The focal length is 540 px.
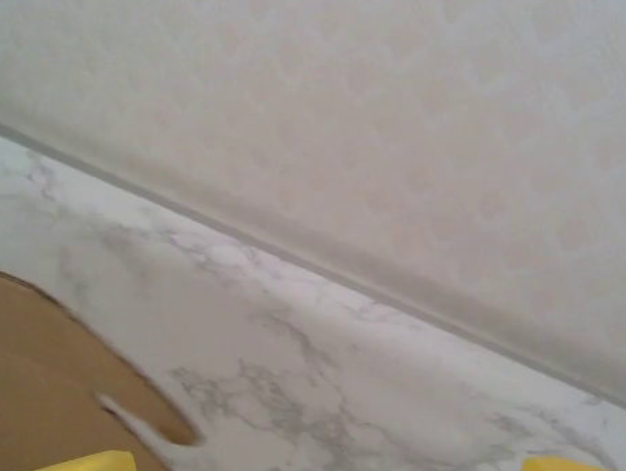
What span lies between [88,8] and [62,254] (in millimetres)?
246

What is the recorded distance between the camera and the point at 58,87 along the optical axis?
65.5 cm

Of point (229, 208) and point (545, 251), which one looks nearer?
point (545, 251)

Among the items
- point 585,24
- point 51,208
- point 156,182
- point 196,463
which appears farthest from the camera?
point 156,182

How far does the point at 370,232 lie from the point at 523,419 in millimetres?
208

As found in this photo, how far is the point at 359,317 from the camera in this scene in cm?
48.8

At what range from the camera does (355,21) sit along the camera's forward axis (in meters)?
0.411

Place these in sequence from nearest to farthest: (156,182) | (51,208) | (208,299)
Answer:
(208,299) → (51,208) → (156,182)

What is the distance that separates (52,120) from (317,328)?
462 mm

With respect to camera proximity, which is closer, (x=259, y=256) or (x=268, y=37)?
(x=268, y=37)

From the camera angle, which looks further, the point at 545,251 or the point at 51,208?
the point at 51,208

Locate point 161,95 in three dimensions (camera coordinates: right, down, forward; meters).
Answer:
(-0.154, -0.141, 0.564)

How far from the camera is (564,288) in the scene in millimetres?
428

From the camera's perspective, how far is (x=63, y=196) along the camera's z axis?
2.002 ft

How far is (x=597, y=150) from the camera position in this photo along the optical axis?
36.4 cm

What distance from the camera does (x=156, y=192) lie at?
64.4 centimetres

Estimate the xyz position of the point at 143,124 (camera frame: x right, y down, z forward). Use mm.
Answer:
(-186, -121, 606)

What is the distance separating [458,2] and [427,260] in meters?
0.217

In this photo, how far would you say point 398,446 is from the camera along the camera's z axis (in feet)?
1.256

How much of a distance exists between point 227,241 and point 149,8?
0.752 feet

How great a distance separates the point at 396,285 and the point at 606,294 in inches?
7.19

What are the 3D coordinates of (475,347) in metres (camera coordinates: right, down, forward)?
(0.143, 0.099, 0.467)

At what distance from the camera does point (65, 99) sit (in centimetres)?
66.0
